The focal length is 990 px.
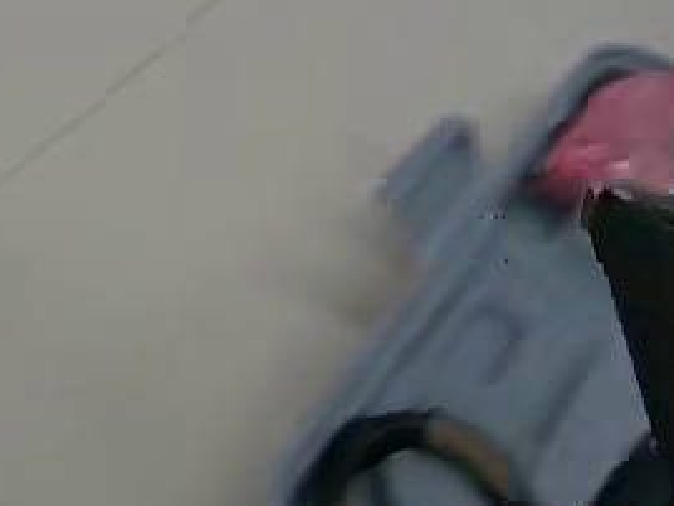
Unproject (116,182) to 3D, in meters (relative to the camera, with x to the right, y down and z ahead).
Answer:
(-0.066, -0.021, 0.287)

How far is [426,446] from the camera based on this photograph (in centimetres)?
22.9

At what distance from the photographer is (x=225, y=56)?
33.2 centimetres

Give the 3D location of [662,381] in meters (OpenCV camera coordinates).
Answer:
(0.029, 0.011, 0.097)

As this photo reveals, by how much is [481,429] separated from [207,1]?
193 mm

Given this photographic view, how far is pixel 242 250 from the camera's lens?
27.2 centimetres

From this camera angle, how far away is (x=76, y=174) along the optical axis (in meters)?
0.29

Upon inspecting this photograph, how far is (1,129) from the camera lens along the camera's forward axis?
0.30 meters

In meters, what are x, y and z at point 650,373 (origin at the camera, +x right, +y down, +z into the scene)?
(0.029, 0.011, 0.099)

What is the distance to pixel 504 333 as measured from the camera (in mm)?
253

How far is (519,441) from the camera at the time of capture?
0.770ft

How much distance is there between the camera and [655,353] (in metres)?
0.10

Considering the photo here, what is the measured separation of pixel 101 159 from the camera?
29.4cm
